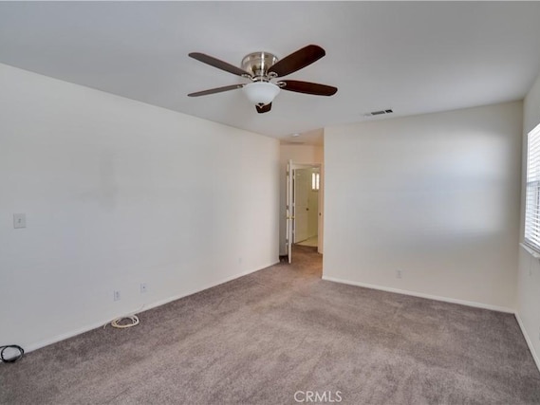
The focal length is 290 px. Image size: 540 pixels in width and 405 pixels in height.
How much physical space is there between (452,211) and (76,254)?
4.48 meters

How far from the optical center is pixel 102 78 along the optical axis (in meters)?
2.73

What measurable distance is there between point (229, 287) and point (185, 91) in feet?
9.19

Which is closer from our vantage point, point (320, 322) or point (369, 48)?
point (369, 48)

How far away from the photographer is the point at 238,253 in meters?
4.89

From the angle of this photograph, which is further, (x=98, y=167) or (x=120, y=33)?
(x=98, y=167)

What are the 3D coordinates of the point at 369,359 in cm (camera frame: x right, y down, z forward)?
(86, 137, 247)

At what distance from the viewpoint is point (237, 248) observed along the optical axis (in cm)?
486

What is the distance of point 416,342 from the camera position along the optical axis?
108 inches

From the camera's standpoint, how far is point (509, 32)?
190 cm

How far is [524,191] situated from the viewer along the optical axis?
3152mm

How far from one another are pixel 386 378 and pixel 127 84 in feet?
11.6

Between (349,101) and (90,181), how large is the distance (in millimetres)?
2997

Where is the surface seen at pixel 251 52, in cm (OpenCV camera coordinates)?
(-14, -114, 217)

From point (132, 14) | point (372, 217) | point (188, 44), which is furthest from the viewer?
point (372, 217)

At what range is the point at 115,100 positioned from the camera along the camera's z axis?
319 centimetres

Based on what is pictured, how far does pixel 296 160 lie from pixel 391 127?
2.78 m

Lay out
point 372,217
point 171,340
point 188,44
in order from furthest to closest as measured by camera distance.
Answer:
point 372,217 > point 171,340 > point 188,44

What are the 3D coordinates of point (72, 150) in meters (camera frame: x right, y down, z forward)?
(-1.97, -0.52, 2.86)

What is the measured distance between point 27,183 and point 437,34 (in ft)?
11.6

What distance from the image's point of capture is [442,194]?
3.82 meters

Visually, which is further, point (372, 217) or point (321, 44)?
point (372, 217)

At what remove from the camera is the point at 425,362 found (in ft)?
7.95
